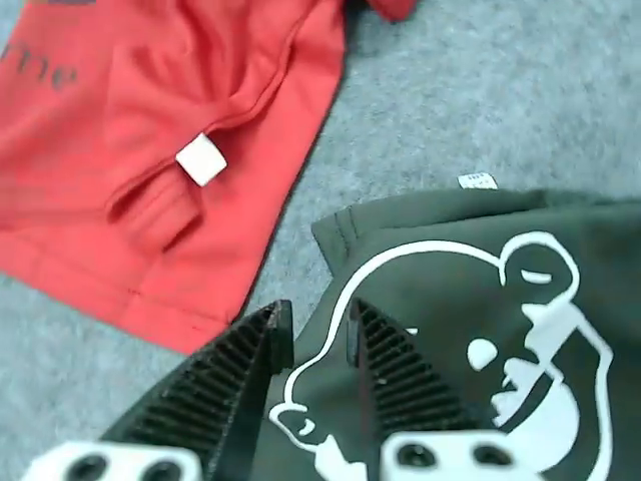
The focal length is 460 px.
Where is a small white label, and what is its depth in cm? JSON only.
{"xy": [201, 159], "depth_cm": 18.7}
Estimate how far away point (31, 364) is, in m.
0.199
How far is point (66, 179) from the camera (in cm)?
19.9
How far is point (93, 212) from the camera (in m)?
0.200
